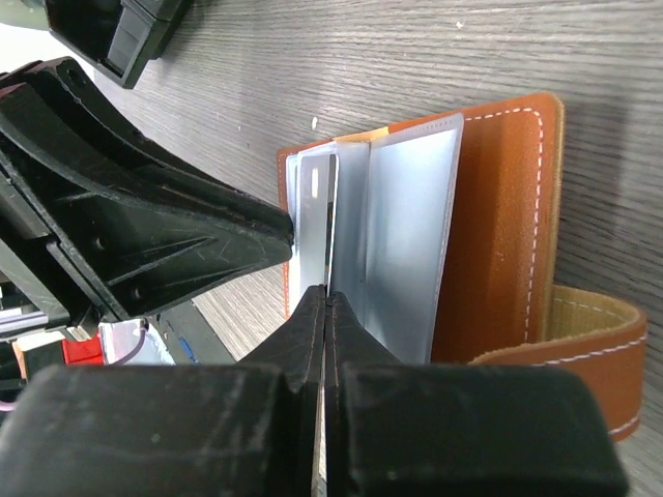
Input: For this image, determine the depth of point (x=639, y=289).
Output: 3.8 inches
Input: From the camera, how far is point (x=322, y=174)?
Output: 6.4 inches
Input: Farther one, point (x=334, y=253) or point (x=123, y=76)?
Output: Point (x=123, y=76)
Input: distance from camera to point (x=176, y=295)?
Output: 7.3 inches
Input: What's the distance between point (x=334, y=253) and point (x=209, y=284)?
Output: 2.5 inches
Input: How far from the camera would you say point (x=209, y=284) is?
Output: 7.3 inches
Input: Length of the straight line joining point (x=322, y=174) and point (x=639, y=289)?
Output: 4.3 inches
